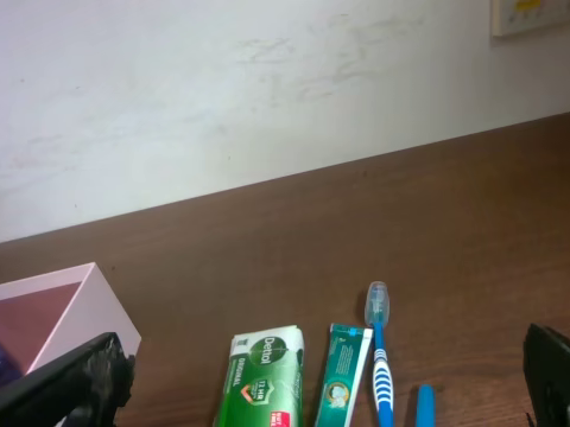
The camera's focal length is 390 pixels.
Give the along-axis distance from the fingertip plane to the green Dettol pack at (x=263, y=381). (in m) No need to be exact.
Around 0.11 m forward.
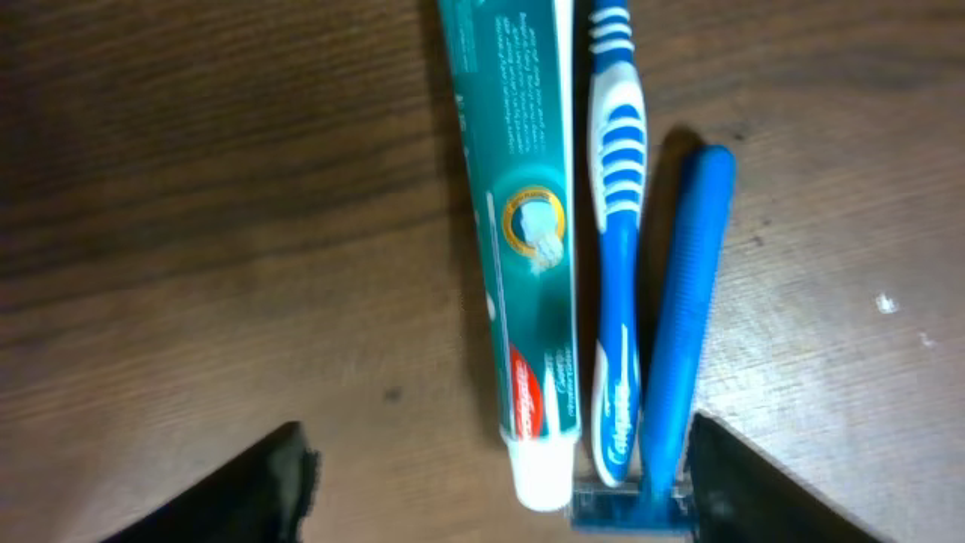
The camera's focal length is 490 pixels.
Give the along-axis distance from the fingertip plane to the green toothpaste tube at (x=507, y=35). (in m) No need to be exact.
Around 0.05 m forward.
